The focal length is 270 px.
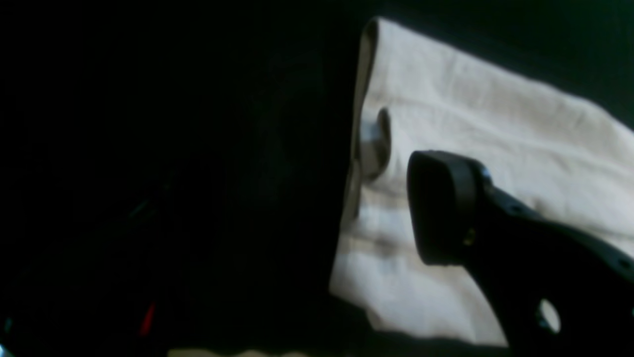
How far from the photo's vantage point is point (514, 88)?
201mm

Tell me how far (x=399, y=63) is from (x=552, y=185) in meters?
0.158

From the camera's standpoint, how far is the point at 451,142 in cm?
19.4

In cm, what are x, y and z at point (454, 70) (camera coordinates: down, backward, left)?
(-8.0, -19.2, -9.5)

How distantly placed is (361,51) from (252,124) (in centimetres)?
8.6

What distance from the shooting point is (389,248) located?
164 mm

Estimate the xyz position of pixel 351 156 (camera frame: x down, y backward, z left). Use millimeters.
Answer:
(-16, -174, -19)

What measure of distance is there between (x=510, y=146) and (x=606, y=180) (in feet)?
0.321

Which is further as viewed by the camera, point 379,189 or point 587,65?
point 587,65

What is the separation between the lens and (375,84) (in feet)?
0.569

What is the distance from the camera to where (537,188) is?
20.9cm

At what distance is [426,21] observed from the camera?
192mm

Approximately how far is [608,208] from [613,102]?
9.2cm

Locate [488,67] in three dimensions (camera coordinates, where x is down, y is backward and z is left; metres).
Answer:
(-0.083, -0.196, -0.122)

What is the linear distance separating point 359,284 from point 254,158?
99 mm

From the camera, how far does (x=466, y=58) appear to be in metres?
0.194

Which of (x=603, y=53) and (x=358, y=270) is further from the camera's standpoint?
(x=603, y=53)

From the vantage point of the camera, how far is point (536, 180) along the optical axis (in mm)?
210

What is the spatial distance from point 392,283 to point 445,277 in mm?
30

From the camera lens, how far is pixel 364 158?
166mm
